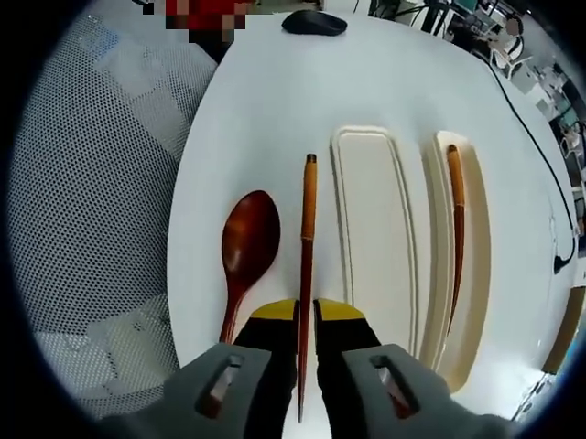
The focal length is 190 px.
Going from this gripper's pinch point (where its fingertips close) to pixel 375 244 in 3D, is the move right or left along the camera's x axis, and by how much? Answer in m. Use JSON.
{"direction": "right", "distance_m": 0.041}

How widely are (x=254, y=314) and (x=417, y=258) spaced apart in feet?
0.39

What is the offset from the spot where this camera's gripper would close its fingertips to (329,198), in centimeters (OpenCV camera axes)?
(0.8, -6.7, 1.0)

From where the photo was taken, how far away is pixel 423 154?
0.14 meters

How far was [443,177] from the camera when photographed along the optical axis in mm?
121

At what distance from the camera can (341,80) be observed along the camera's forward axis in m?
0.17

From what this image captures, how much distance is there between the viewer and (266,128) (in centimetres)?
15.4

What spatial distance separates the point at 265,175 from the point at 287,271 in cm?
7.3

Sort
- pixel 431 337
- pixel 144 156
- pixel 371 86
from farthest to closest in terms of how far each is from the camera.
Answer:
pixel 371 86
pixel 144 156
pixel 431 337

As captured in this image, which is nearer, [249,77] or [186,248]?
[186,248]

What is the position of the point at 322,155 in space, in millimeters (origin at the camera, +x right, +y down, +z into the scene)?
(16, -46, 145)

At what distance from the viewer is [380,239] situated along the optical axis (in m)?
0.13

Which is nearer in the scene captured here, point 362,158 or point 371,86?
point 362,158

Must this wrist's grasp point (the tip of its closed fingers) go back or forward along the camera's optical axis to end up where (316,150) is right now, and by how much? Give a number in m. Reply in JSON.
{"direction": "forward", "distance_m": 0.019}

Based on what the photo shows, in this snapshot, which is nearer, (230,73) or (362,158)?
(362,158)

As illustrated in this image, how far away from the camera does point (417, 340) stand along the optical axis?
0.11m

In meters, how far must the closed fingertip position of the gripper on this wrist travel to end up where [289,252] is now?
0.04

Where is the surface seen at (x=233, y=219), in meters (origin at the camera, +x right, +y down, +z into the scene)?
(-0.045, 0.003, 0.124)

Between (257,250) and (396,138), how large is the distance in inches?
5.72

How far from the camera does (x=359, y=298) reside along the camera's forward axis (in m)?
0.12

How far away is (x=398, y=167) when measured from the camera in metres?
0.14

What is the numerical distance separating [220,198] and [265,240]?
0.05 meters

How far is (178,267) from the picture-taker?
0.429 feet

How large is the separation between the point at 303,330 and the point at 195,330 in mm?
90

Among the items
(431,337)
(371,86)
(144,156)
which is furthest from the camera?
(371,86)

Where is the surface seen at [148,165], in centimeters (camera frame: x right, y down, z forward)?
(-14.5, -4.6, 13.7)

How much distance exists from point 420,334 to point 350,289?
76mm
